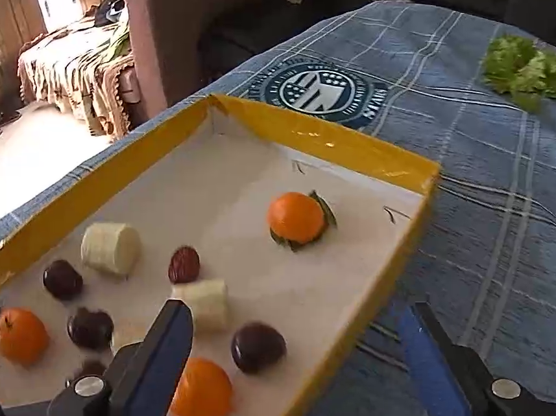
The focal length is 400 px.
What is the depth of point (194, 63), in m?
1.41
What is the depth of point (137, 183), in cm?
32.8
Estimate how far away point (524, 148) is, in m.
0.34
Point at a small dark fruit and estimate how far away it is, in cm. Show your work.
Pixel: (259, 345)
Endpoints: (244, 324), (268, 366)
Apparent span = sqrt((268 - 244)^2 + (366 - 324)^2) = 48 px
True span ≈ 2.6 cm
Depth = focal length * true span / apparent span = 400 * 2.6 / 48 = 21.7 cm
